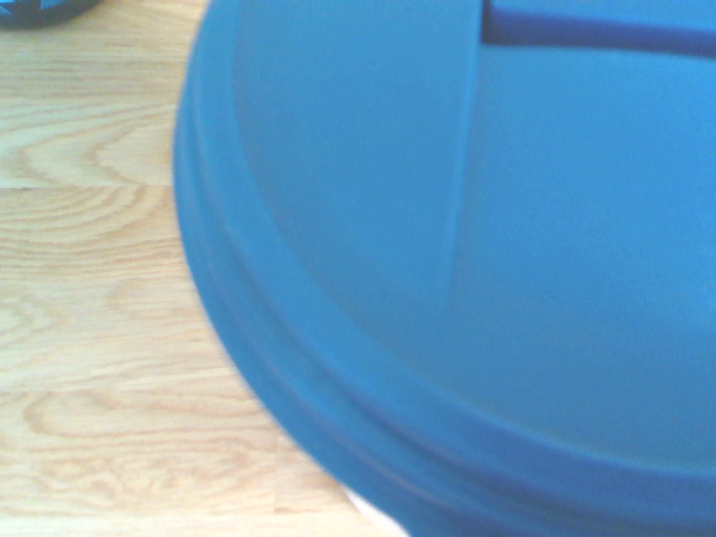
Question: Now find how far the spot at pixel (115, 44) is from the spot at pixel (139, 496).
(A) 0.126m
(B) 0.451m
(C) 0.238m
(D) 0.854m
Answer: C

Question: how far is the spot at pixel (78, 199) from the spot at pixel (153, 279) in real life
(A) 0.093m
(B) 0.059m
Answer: B

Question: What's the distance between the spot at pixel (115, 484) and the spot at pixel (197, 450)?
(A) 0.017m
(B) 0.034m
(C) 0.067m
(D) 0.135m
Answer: B

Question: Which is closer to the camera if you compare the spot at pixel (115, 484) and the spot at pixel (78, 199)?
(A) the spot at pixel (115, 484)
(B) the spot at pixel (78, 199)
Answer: A

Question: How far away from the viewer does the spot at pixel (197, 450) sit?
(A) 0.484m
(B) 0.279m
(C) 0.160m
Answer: B

